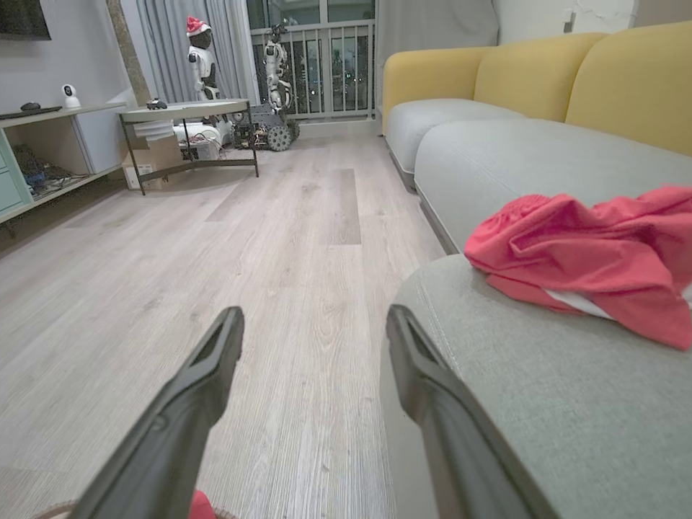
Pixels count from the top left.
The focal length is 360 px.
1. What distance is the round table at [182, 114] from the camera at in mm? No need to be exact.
2008 mm
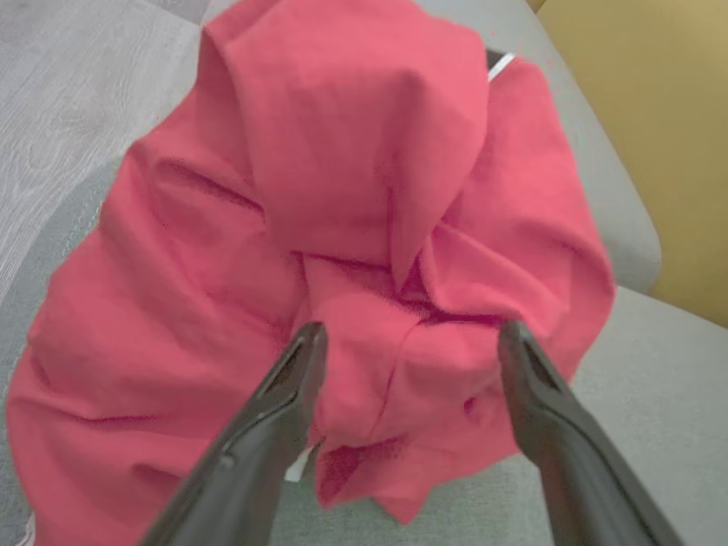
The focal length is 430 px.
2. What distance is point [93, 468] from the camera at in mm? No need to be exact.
155 mm
